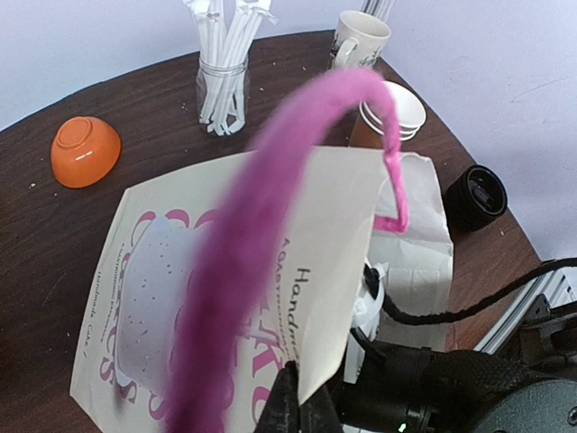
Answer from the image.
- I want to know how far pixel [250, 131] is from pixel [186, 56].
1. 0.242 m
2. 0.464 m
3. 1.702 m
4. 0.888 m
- 1.
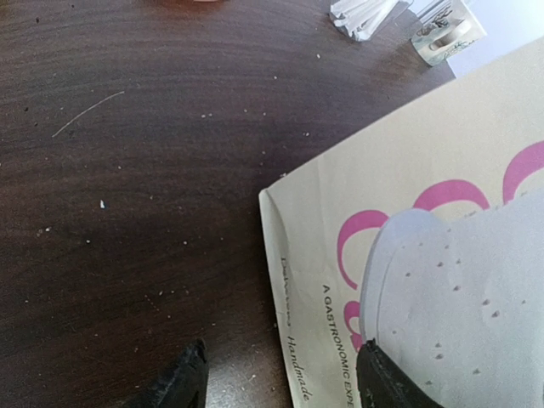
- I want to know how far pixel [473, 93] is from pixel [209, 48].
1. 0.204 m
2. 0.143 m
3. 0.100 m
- 1.
